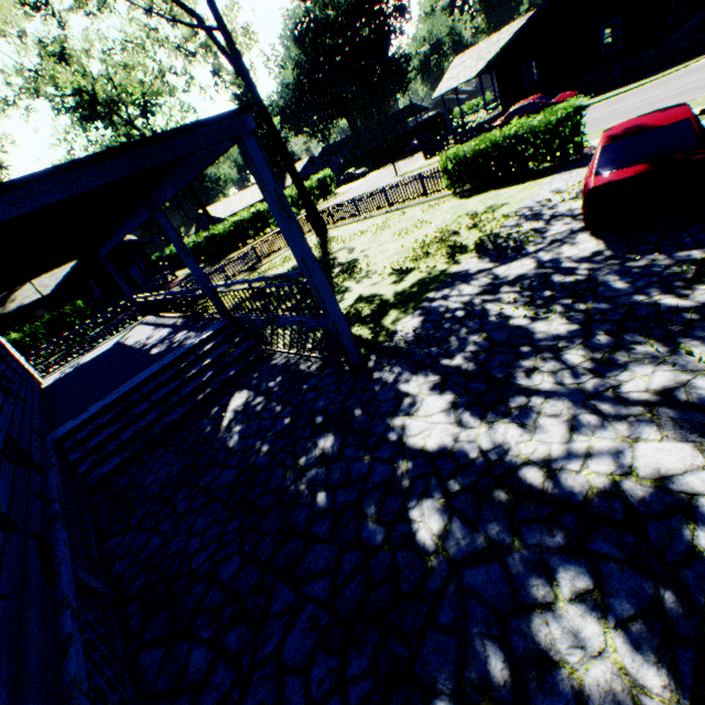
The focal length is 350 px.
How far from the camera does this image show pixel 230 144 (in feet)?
17.6

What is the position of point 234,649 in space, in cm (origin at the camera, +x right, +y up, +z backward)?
(-114, -287, -340)

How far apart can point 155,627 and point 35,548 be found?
1562 millimetres

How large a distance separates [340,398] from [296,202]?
136 feet

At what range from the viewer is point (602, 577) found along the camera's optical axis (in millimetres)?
2703

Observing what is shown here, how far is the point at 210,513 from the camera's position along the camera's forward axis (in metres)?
5.14

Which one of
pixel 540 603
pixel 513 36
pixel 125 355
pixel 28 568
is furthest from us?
pixel 513 36

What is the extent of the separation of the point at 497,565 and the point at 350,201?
21576 millimetres

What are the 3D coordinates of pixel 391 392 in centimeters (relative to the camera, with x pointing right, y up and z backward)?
(64, -66, -575)

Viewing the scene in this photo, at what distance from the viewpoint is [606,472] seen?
131 inches

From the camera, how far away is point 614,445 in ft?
11.5

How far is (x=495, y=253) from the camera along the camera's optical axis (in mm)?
8672

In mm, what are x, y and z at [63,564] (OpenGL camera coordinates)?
(-3103, -2276, -3783)

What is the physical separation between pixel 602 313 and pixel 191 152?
613 cm

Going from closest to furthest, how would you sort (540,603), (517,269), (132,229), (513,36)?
(540,603), (517,269), (132,229), (513,36)

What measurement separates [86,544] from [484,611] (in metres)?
5.65

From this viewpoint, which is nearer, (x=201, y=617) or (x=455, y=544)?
(x=455, y=544)

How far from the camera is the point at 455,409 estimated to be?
4836 mm

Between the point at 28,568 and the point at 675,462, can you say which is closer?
the point at 675,462

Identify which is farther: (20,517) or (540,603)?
(20,517)

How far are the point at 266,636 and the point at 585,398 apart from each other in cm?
423

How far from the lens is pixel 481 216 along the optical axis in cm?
1172

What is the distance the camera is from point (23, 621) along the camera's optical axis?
279 cm
